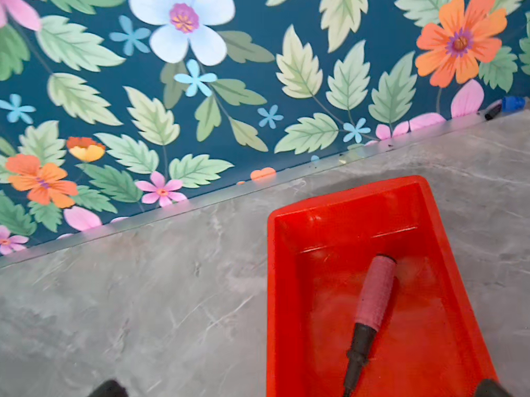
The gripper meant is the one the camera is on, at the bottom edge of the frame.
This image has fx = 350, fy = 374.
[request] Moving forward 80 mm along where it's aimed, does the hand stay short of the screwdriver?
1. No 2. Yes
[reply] 2. Yes
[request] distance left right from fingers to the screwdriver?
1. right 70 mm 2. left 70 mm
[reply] 1. right 70 mm
